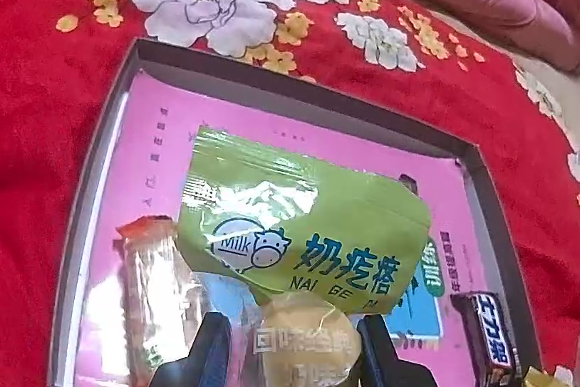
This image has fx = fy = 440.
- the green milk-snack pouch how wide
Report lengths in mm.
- 36 millimetres
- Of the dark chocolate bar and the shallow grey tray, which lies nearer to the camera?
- the shallow grey tray
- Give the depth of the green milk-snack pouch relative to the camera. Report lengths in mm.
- 107 millimetres
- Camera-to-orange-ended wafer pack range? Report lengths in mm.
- 192 millimetres
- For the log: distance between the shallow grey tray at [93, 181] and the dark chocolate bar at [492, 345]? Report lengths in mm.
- 272 millimetres
